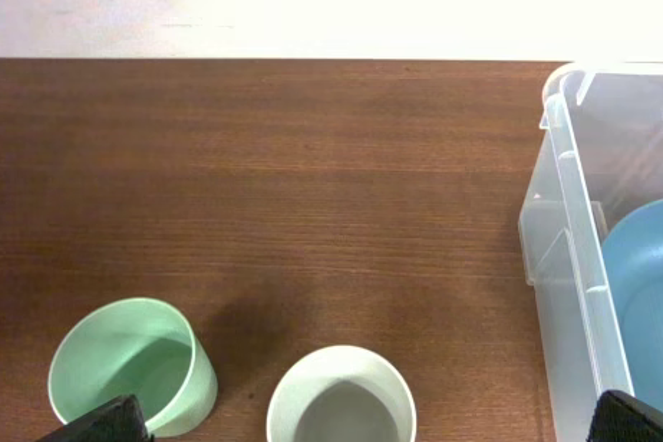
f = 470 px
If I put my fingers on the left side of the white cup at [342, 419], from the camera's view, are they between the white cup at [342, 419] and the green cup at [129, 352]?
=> Yes
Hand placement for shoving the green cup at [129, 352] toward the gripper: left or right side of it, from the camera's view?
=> Left
